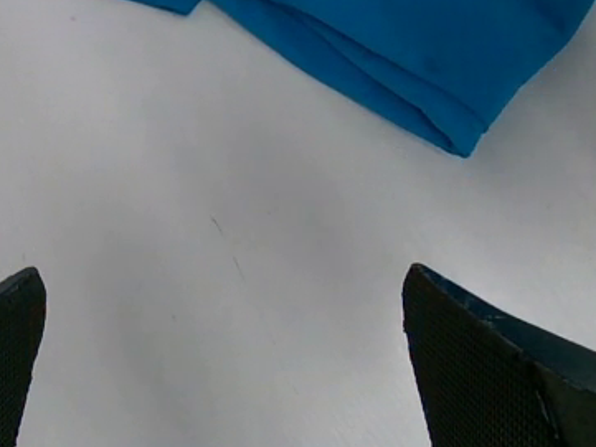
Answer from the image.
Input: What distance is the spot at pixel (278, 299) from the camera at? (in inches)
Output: 13.7 in
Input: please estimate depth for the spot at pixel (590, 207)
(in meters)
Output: 0.340 m
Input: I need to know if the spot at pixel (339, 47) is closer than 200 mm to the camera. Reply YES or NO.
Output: NO
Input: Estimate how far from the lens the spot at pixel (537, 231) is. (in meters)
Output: 0.341 m
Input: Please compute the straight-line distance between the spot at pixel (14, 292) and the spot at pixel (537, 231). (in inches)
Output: 11.0 in
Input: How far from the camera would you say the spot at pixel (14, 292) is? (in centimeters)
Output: 12.4 cm
